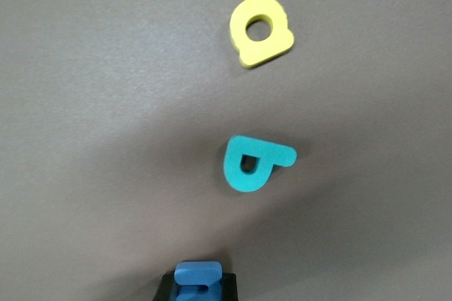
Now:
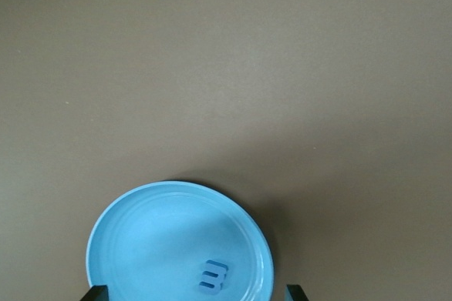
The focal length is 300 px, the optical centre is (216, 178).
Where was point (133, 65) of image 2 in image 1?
out of view
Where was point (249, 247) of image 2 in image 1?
out of view
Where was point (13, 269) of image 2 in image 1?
out of view
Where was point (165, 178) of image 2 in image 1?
out of view
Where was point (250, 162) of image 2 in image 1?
out of view
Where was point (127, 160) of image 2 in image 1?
out of view
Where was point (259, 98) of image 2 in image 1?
out of view
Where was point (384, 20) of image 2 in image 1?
out of view
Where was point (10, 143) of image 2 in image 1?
out of view
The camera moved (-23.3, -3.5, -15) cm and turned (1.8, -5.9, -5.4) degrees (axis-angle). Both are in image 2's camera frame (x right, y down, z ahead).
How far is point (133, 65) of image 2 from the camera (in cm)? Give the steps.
Match in image 1: out of view, so can't triangulate
Estimated depth ≈ 29.7 cm
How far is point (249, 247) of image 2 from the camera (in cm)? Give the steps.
Match in image 1: out of view, so can't triangulate
Estimated depth ≈ 30.9 cm
